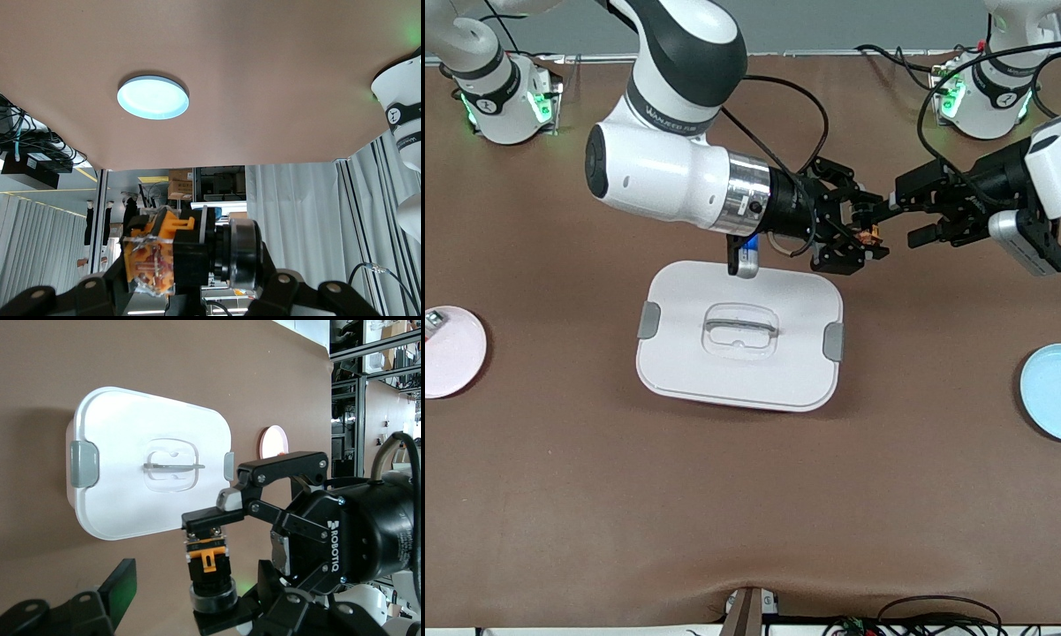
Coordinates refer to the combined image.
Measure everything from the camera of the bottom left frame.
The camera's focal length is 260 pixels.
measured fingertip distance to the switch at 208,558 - 2cm
